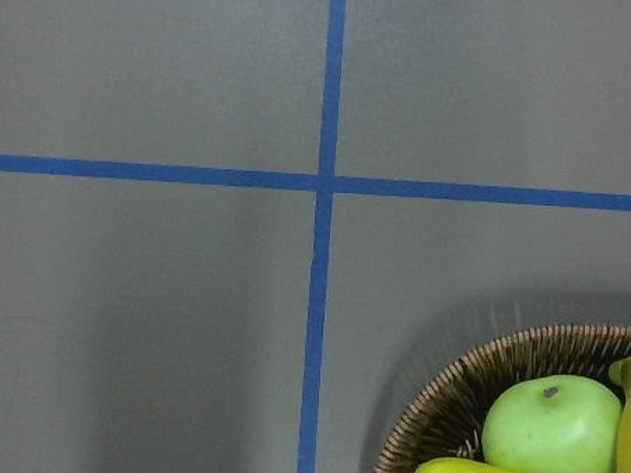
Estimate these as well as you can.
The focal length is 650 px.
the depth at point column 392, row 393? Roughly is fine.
38 centimetres
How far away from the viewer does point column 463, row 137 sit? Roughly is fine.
39 centimetres
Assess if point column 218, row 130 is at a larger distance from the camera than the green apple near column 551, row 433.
Yes
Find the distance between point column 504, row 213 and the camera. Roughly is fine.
39 centimetres
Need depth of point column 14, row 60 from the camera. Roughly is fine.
41 centimetres
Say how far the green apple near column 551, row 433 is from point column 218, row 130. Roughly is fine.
25 centimetres
